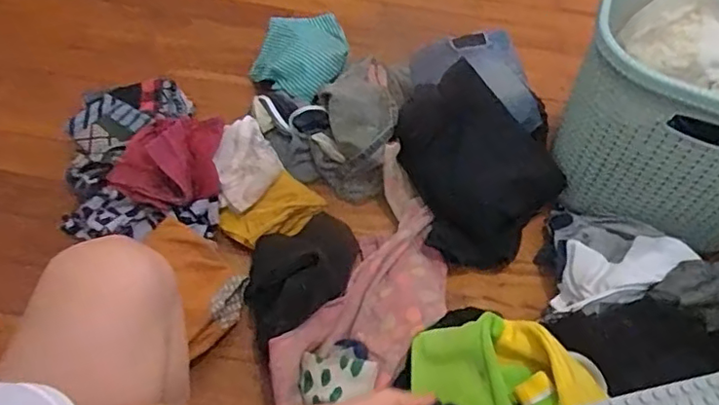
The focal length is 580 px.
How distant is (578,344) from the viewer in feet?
2.756

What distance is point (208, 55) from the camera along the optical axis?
1352 mm

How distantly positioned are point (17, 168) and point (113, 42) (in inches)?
16.89

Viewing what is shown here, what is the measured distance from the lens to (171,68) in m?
1.311

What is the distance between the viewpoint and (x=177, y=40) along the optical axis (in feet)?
4.436

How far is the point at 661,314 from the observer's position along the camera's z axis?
82.9 centimetres

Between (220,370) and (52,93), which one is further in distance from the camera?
(52,93)

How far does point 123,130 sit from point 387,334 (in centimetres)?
61.7

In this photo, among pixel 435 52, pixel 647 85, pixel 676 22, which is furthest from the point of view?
pixel 435 52

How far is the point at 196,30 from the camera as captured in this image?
4.462ft

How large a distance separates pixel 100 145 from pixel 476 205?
669 millimetres

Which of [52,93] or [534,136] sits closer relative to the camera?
[534,136]

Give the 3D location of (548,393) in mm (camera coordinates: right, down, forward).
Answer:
(222, 226, 684)

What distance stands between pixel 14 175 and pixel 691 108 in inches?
43.82

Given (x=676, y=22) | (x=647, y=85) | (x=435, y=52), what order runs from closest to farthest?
(x=647, y=85), (x=676, y=22), (x=435, y=52)

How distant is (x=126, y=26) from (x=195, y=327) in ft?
2.769

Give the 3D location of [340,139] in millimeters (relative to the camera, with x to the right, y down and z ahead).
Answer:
(-33, -109, 1007)

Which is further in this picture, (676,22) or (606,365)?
(676,22)

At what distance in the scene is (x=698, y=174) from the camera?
86.8cm

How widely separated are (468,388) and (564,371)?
0.388ft

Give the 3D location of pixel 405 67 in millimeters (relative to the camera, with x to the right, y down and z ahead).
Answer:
(98, -287, 1233)

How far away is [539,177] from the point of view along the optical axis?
3.315 feet

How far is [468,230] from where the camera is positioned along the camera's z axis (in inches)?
39.88
